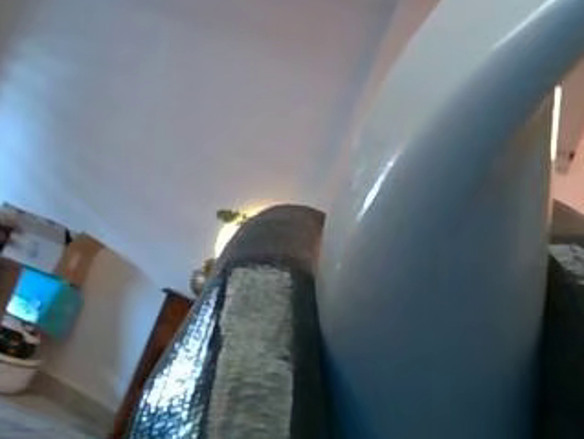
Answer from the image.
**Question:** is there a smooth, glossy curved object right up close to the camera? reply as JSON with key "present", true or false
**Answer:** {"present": true}

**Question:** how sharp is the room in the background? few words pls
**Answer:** Blurry, soft detail

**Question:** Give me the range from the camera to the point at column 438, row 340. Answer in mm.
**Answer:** 63 mm

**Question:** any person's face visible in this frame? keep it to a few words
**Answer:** No, no face visible

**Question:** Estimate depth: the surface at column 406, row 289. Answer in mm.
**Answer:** 62 mm

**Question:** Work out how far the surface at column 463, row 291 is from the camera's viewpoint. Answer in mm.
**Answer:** 62 mm

